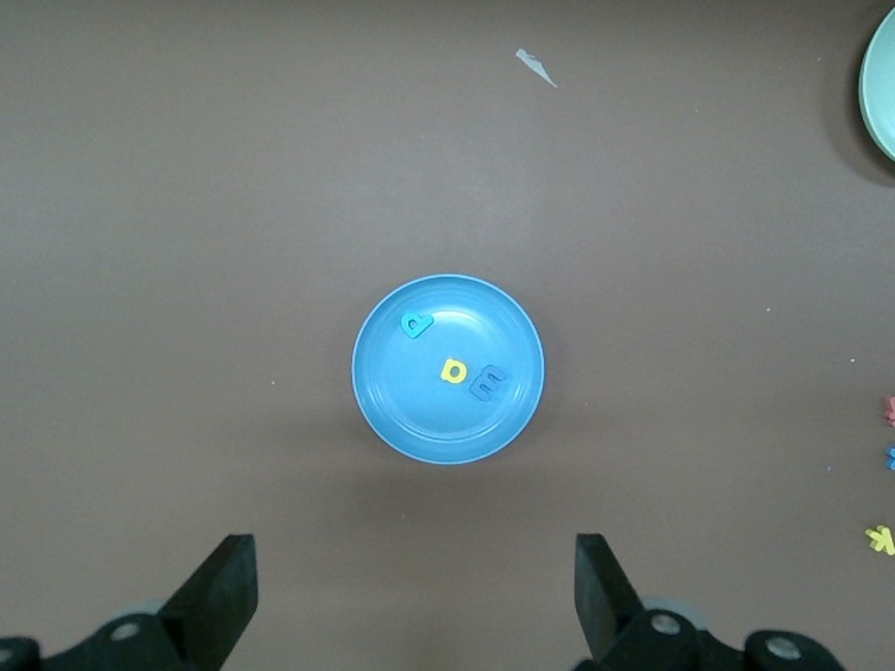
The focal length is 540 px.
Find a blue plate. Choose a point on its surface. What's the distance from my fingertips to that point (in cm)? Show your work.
Where the fingertips would meet: at (417, 546), depth ≈ 16.4 cm
Blue plate: at (420, 414), depth ≈ 57.6 cm
Forward = object depth - fingertip depth = 57.6 - 16.4 = 41.2 cm
Right of the fingertips ≈ -2.3 cm
Down from the fingertips ≈ 1.5 cm
Distance = √(forward² + right² + down²) = √(41.2² + (-2.3)² + 1.5²) = 41.3 cm
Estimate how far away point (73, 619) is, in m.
0.599
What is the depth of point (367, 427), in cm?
58.5
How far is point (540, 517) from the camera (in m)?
0.596
